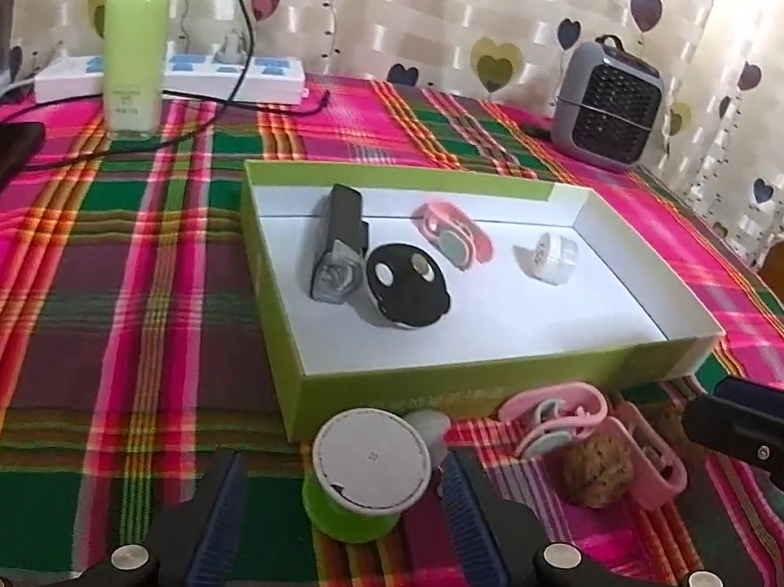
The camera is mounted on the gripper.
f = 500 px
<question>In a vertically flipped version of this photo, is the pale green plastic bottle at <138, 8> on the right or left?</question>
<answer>Left.</answer>
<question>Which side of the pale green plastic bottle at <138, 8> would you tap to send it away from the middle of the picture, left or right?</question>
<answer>Right.</answer>
